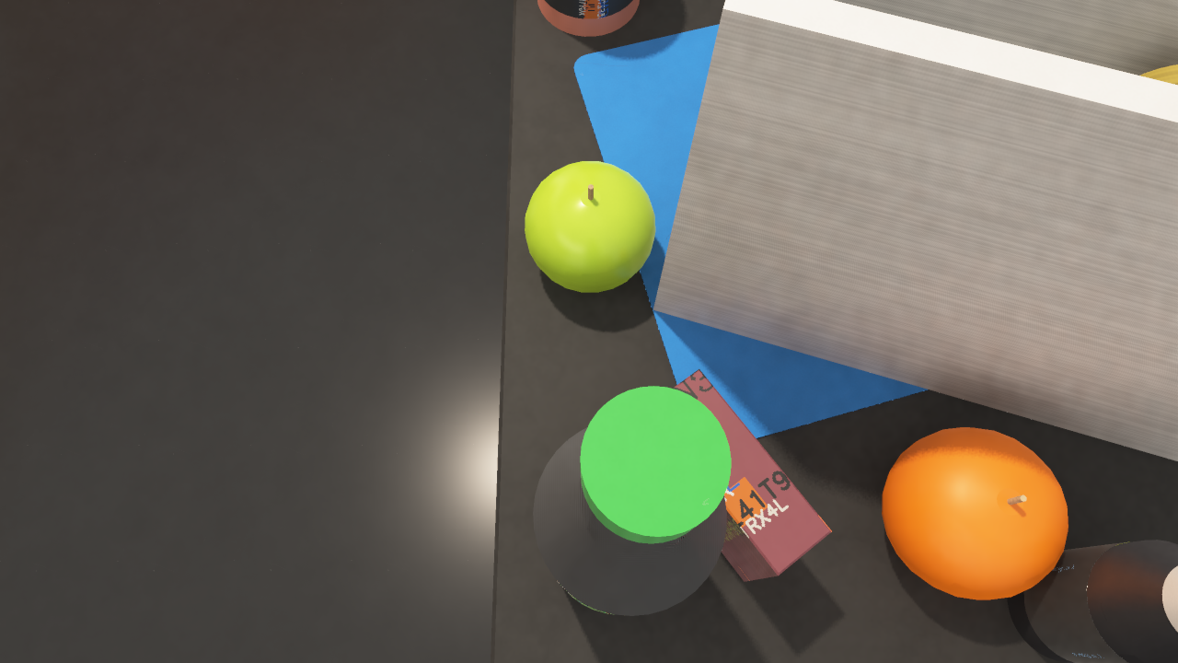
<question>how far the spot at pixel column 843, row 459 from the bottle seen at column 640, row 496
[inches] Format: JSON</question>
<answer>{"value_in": 10.4}</answer>
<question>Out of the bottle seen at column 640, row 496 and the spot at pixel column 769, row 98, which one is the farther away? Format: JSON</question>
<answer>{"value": "spot at pixel column 769, row 98"}</answer>
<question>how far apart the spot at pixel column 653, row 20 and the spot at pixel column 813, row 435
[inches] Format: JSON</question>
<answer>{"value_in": 10.3}</answer>
